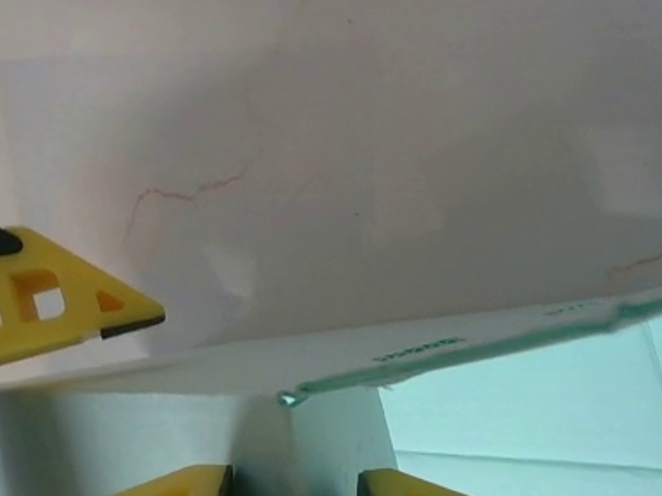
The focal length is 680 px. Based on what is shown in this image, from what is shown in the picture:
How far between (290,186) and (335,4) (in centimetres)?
5.8

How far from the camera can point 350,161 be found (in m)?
0.198

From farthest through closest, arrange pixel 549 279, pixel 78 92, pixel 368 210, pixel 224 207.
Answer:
pixel 78 92
pixel 224 207
pixel 368 210
pixel 549 279

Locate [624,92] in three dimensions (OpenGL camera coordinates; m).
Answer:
(0.060, 0.032, -0.142)

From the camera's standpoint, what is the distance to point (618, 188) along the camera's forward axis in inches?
5.82

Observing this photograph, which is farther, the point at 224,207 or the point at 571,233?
the point at 224,207

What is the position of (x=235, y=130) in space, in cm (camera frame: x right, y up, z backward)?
(-3.3, 4.0, -23.2)

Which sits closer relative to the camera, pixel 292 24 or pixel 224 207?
pixel 292 24

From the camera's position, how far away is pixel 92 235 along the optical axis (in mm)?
327

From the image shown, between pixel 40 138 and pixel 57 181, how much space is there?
2.5cm

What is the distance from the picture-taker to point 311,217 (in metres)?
0.216

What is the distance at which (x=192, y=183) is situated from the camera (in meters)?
0.257

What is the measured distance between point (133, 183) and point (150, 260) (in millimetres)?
34

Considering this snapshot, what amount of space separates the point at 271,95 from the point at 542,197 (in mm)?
95

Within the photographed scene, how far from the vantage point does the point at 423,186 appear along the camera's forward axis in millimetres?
183

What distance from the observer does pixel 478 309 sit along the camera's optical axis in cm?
18.0

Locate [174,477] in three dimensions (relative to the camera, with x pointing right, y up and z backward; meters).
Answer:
(-0.020, -0.029, -0.083)

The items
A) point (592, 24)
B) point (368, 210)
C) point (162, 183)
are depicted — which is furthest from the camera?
point (162, 183)

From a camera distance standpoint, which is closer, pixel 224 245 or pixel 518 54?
pixel 518 54

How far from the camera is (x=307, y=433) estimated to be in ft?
0.278

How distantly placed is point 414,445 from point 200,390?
0.388 ft

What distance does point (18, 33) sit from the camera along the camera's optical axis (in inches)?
13.13

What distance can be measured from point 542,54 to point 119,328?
11.2 cm
